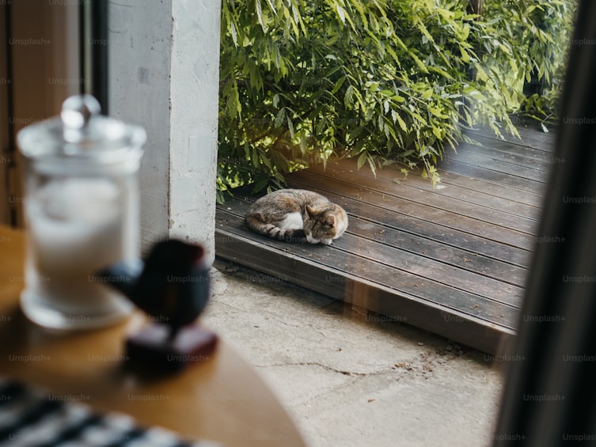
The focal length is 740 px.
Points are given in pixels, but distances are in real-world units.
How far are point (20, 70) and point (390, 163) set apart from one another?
6.05ft

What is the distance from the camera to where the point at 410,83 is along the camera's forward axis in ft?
9.06

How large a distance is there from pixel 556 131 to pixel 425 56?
211 centimetres

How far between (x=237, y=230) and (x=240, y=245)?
3.9 inches

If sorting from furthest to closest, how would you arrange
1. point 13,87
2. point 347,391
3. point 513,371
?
1. point 347,391
2. point 13,87
3. point 513,371

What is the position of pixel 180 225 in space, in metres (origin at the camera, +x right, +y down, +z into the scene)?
(-0.34, 0.01, 2.17)

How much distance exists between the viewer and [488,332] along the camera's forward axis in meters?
2.07

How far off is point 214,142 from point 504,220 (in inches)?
40.1

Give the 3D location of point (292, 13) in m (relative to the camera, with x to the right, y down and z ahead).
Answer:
(-0.02, -0.76, 2.66)

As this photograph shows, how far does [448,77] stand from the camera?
106 inches

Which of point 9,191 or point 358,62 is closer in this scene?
point 9,191

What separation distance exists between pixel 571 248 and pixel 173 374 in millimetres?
402

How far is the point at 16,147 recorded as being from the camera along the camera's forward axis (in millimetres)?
1245

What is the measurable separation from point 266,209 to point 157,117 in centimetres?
70

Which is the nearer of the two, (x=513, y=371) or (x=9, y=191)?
(x=513, y=371)

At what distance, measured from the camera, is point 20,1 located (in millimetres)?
1152

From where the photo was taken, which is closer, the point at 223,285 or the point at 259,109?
the point at 223,285

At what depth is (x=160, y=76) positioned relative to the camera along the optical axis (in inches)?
77.8

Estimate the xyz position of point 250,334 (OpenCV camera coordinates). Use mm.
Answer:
(-133, 310, 2082)

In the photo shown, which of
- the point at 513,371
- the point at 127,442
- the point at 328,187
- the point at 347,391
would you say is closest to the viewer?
the point at 127,442

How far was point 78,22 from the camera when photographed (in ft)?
3.93

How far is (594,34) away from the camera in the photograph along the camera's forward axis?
2.16 feet

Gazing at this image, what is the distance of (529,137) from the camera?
88.0 inches
